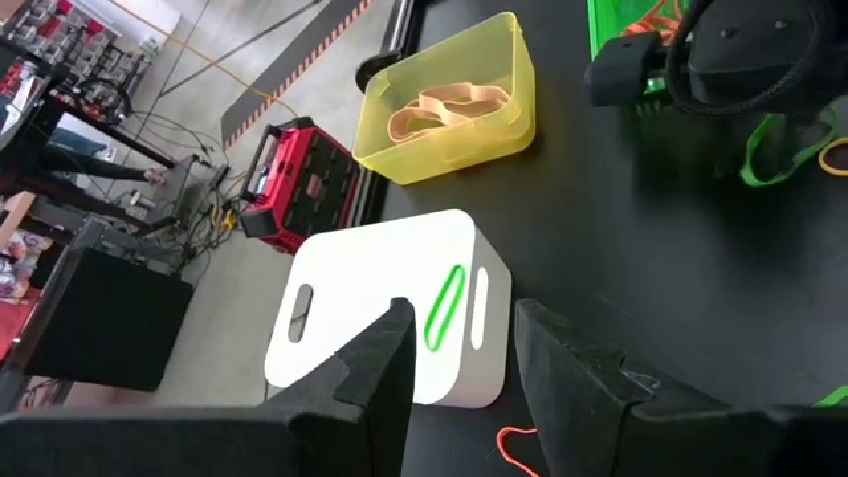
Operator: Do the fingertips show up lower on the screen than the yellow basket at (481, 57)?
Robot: yes
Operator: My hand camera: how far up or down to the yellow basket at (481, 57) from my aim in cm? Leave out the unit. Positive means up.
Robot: 8.5
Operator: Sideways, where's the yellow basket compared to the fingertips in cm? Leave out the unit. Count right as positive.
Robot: 4.5
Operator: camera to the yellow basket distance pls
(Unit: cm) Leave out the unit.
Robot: 45.2
